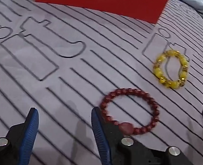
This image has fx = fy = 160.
### Is the spot at (79, 146) at less than 80 mm from the camera? Yes or no?
No.

### Is the spot at (184, 22) at less than 200 mm from the camera? Yes or no?
No.

### Is the spot at (101, 141) at less than 200 mm from the camera? Yes or no?
Yes.

### Is the spot at (17, 61) at less than 400 mm from the camera? Yes or no?
Yes.

### Is the spot at (154, 92) at less than 100 mm from the camera? Yes or no?
No.

### Is the spot at (76, 93) at less than 100 mm from the camera? Yes or no?
No.

